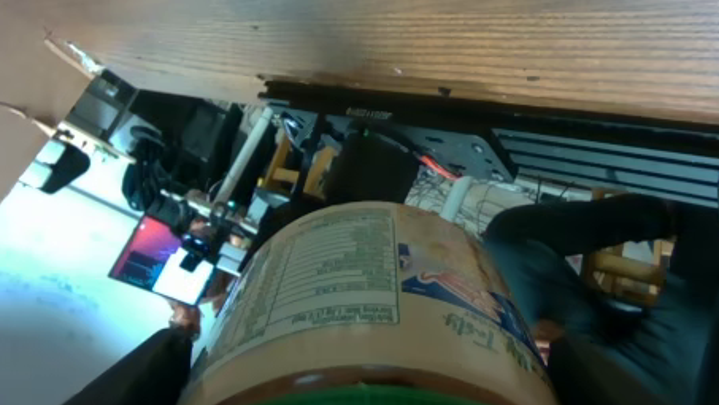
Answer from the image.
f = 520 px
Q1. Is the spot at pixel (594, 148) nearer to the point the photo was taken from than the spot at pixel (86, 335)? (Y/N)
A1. Y

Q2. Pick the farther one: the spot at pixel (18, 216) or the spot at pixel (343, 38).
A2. the spot at pixel (18, 216)

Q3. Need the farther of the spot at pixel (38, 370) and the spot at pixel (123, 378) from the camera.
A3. the spot at pixel (38, 370)

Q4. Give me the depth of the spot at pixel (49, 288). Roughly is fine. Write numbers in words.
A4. thirteen feet

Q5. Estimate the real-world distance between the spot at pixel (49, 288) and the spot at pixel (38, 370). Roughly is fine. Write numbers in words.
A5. two feet

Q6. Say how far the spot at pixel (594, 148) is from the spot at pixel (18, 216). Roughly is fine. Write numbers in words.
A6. fifteen feet

